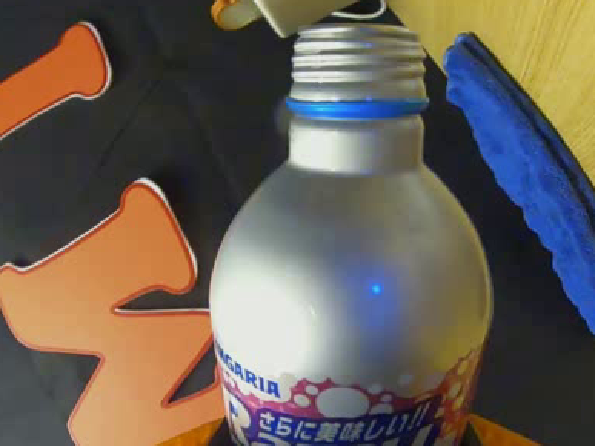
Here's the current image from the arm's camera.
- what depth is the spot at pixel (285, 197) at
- 98 millimeters
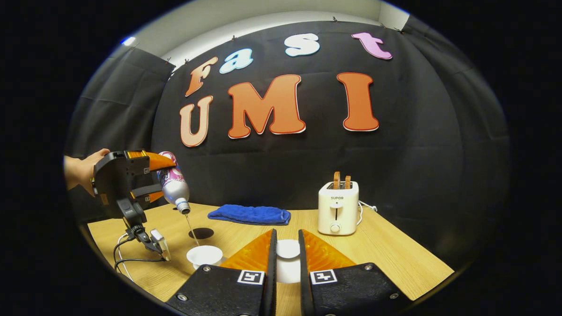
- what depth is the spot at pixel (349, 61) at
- 517 millimeters
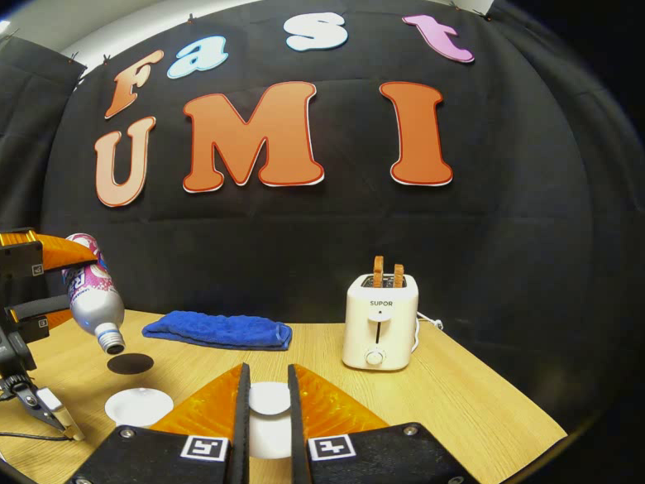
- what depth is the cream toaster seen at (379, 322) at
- 389 millimeters
